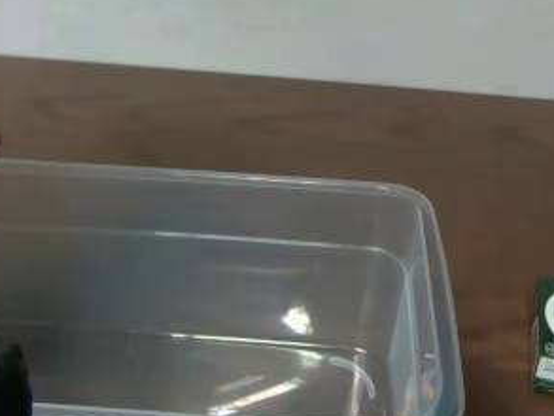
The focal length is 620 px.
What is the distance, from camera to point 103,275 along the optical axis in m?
0.311

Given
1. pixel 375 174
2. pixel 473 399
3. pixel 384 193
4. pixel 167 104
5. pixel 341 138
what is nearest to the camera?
pixel 384 193

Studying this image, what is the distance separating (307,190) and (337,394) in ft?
0.333

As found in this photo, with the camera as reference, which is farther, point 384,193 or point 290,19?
point 290,19

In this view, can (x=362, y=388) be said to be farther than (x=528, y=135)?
No

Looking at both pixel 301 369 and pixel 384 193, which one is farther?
pixel 301 369

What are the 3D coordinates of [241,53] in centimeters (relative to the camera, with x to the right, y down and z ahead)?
(-3.4, -15.2, 60.3)

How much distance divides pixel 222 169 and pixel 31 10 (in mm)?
313

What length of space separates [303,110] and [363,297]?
0.281 meters

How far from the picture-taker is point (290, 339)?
321 millimetres

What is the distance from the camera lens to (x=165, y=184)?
0.906 ft

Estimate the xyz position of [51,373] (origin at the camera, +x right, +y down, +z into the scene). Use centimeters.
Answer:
(-10.8, 8.0, 31.2)

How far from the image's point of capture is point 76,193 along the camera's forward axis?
284mm

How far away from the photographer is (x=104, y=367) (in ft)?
1.030

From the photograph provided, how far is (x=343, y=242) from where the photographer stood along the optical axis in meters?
0.281

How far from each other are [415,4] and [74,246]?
0.379m

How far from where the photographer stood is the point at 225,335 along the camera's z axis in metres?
0.326

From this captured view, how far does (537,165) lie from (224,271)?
0.948 feet

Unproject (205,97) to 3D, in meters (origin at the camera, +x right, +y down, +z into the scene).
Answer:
(-0.065, -0.103, 0.570)

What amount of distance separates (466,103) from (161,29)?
1.000 ft

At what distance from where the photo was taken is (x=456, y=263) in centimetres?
37.2

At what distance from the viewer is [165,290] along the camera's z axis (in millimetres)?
313

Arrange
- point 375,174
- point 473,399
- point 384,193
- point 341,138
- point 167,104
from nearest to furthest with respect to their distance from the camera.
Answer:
point 384,193 < point 473,399 < point 375,174 < point 341,138 < point 167,104
